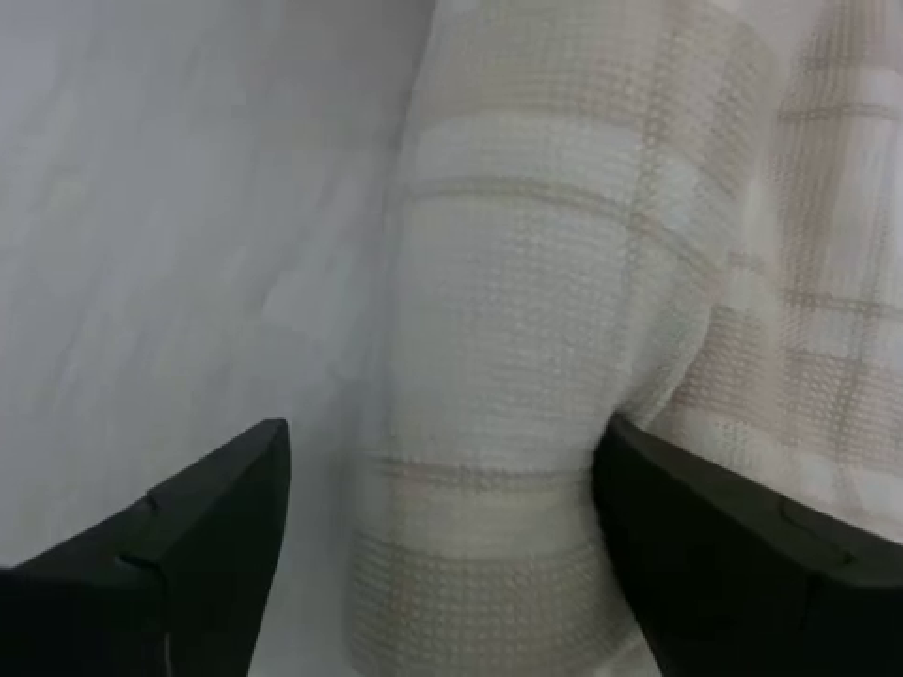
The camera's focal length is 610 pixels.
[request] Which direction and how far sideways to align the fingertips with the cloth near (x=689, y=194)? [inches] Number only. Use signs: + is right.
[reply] +1.6
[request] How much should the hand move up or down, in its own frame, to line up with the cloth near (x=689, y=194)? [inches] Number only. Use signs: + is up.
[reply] +1.7
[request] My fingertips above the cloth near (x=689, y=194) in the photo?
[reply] no
